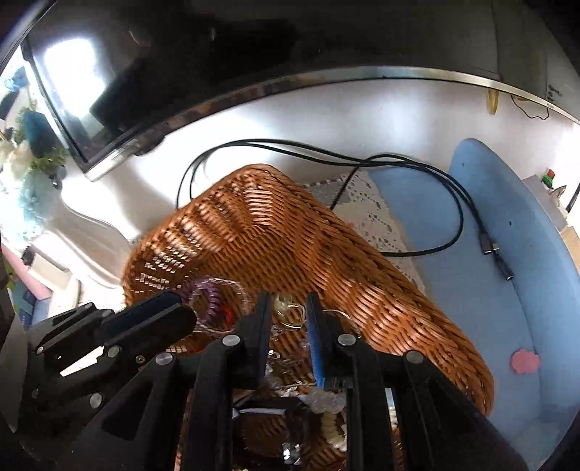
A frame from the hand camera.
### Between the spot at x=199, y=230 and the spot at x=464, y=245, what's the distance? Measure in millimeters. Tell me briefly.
About 283 mm apart.

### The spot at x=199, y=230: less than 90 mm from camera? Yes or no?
no

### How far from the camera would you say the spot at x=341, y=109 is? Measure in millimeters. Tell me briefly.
212 mm or so.

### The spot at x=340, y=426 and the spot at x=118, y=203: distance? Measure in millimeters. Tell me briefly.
Estimated: 371 mm.

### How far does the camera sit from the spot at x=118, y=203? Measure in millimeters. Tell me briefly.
Around 257 mm.

